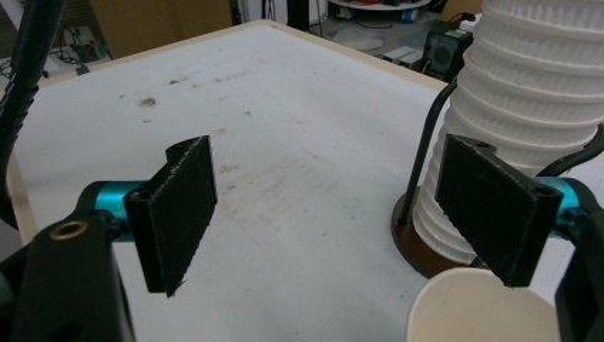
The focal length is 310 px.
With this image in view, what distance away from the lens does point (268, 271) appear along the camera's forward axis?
251mm

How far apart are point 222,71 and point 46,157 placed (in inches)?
11.19

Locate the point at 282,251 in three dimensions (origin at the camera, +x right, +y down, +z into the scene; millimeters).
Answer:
(-16, 69, 265)

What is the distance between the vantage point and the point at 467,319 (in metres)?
0.164

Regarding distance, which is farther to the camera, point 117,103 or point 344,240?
point 117,103

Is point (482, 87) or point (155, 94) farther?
point (155, 94)

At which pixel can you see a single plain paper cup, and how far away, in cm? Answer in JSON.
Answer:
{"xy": [477, 311], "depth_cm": 16.0}

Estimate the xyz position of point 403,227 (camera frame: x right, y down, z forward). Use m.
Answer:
(0.088, 0.049, 0.268)

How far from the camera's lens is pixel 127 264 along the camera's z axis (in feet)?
0.845

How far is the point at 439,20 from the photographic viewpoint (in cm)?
276.9

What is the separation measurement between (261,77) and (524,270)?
489mm

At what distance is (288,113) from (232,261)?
23.4 cm

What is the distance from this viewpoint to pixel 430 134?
208 millimetres

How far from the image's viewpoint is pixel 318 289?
9.40 inches

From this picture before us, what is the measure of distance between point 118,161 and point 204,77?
0.221 meters

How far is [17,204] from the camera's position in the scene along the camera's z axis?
315 mm

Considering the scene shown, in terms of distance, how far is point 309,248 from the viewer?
26.6 centimetres

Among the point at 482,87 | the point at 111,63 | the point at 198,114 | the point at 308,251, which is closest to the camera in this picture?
the point at 482,87
